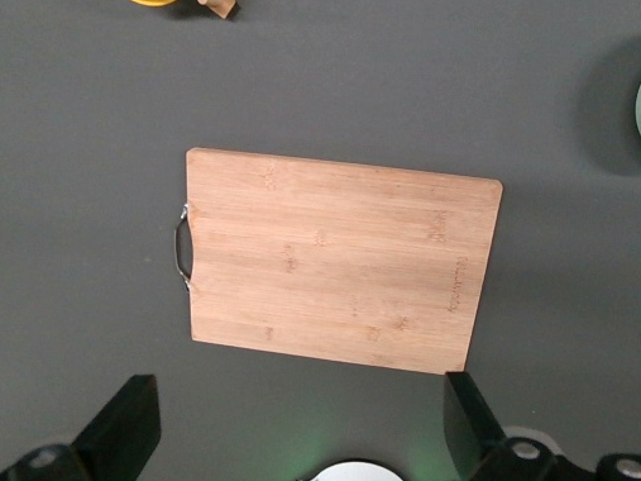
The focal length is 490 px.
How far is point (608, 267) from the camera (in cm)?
52.4
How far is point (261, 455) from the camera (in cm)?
66.4
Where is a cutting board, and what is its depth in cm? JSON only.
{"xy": [353, 263], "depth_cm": 54.1}
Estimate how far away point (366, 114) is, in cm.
49.6
